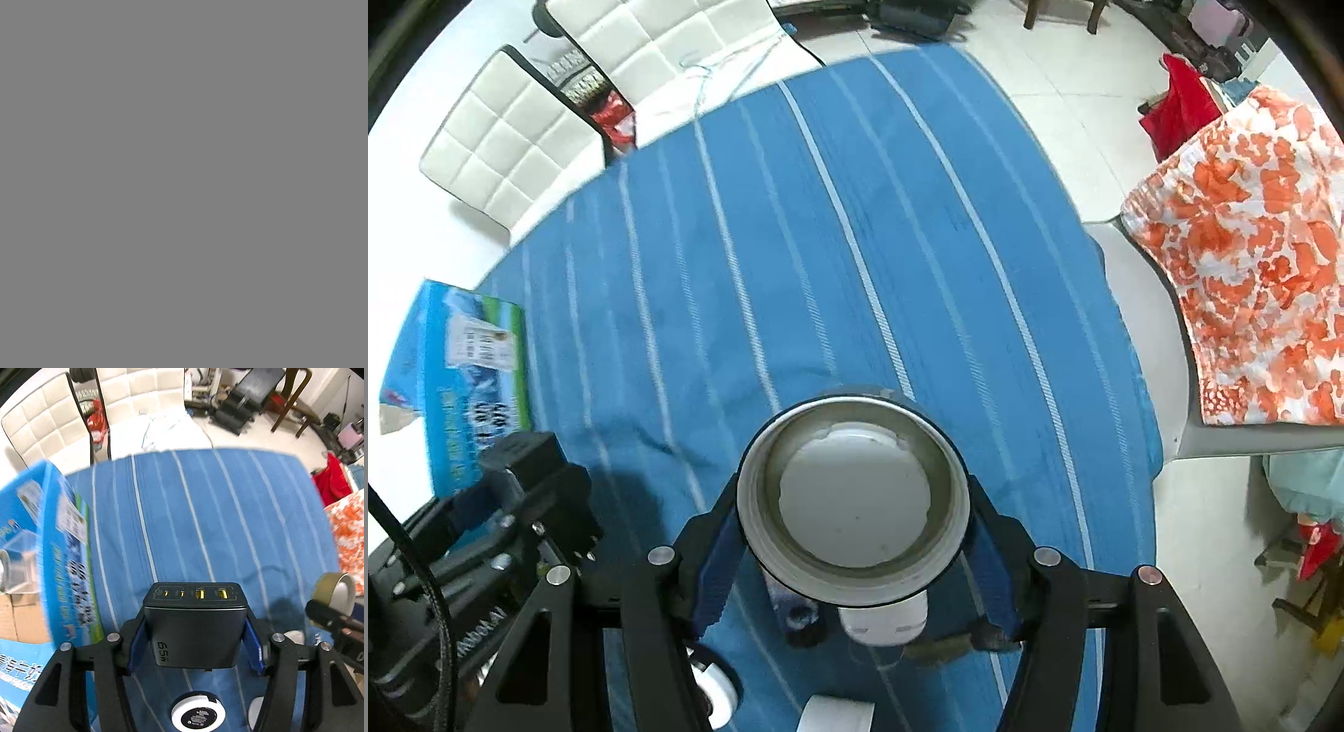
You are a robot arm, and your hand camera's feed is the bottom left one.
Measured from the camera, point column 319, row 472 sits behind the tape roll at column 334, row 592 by 100.1 cm.
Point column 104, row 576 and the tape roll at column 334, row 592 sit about 26.6 cm from each other.
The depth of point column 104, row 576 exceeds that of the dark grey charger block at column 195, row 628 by 12.1 cm.
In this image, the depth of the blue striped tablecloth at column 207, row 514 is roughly 23.4 cm.
